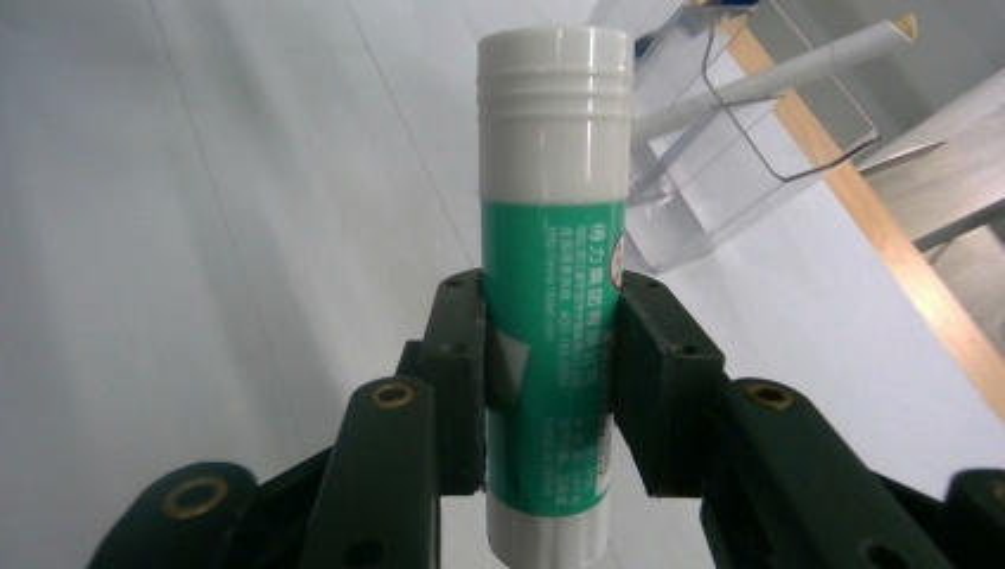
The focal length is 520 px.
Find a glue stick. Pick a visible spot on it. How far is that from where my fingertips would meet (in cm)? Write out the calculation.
Where the fingertips would meet: pixel (542, 314), depth ≈ 11.2 cm
Glue stick: pixel (553, 69), depth ≈ 7.9 cm
Ahead = object depth − fingertip depth = 7.9 − 11.2 = -3.3 cm
Right of the fingertips ≈ -0.1 cm
Down from the fingertips ≈ -3.9 cm
Straight-line distance = √(ahead² + right² + down²) = √((-3.3)² + (-0.1)² + (-3.9)²) = 5.1 cm
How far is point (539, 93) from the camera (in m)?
0.080
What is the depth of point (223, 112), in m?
0.222
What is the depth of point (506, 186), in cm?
8.6
